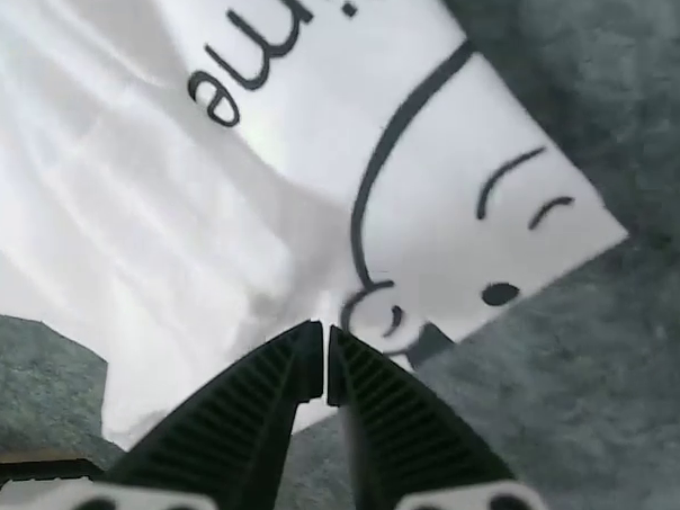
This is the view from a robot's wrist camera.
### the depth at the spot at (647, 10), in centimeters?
Estimated at 11.1 cm.

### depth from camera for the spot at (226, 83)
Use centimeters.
About 12.9 cm.

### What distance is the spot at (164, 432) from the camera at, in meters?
About 0.091 m.

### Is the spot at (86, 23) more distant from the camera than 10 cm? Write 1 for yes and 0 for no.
1

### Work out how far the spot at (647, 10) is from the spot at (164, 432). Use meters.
About 0.133 m.

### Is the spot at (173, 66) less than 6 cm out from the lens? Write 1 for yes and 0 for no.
0

